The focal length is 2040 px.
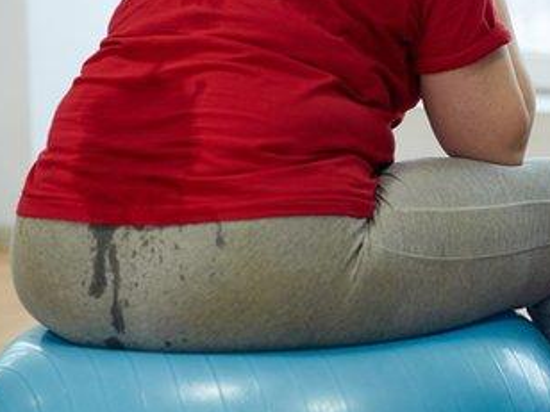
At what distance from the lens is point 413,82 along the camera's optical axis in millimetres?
2278

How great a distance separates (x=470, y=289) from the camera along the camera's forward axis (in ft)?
7.26

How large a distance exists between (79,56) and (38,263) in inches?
124

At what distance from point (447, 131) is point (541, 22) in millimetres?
2965

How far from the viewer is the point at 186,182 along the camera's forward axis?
83.6 inches

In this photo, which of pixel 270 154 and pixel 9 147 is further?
pixel 9 147

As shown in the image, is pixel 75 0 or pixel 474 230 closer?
pixel 474 230

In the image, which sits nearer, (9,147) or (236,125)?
(236,125)

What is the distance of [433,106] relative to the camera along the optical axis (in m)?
2.26

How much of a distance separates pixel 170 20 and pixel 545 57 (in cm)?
305

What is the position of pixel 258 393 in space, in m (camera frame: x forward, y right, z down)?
(2.07, -0.02, 0.19)

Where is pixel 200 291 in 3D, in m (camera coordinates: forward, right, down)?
(2.11, -0.08, 0.09)

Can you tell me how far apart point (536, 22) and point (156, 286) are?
3192mm

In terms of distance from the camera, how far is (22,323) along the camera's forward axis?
438 cm

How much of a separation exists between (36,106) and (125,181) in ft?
10.1

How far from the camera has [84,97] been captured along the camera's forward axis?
87.9 inches

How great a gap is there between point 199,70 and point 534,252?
423 millimetres

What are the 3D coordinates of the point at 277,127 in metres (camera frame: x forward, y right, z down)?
(2.12, 0.00, -0.08)

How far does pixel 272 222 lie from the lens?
6.90 ft

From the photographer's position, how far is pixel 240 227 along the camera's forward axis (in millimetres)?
2096

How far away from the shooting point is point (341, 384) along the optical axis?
2.09 metres
